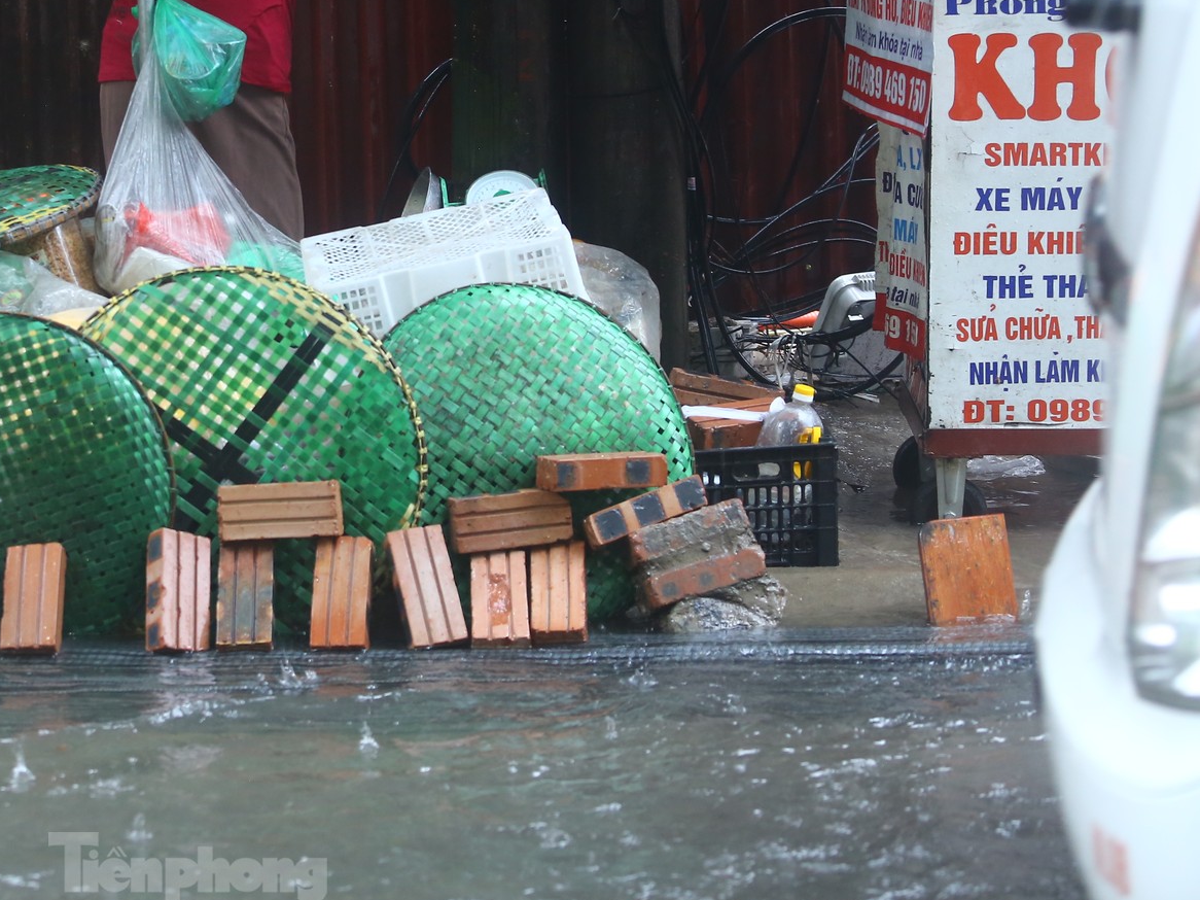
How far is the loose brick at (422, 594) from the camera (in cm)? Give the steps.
Endpoints: (413, 527), (440, 645)
True span ≈ 29.7 cm
Apparent span = sqrt((440 - 413)^2 + (645 - 527)^2) = 121 px
Focal length ≈ 3900 px
Depth = focal length * true span / apparent span = 3900 * 29.7 / 121 = 957.3 cm
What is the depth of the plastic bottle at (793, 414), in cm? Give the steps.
Endpoints: (760, 428), (823, 428)
True span ≈ 18.4 cm
Apparent span = 823 - 760 = 63 px
Depth = focal length * true span / apparent span = 3900 * 18.4 / 63 = 1139.0 cm
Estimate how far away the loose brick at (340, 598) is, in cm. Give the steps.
Endpoints: (343, 535), (338, 648)
True span ≈ 27.6 cm
Apparent span = sqrt((343 - 338)^2 + (648 - 535)^2) = 113 px
Depth = focal length * true span / apparent span = 3900 * 27.6 / 113 = 952.6 cm
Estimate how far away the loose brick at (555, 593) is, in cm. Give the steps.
Endpoints: (557, 544), (560, 642)
True span ≈ 24.3 cm
Apparent span = sqrt((560 - 557)^2 + (642 - 544)^2) = 98 px
Depth = focal length * true span / apparent span = 3900 * 24.3 / 98 = 967.0 cm
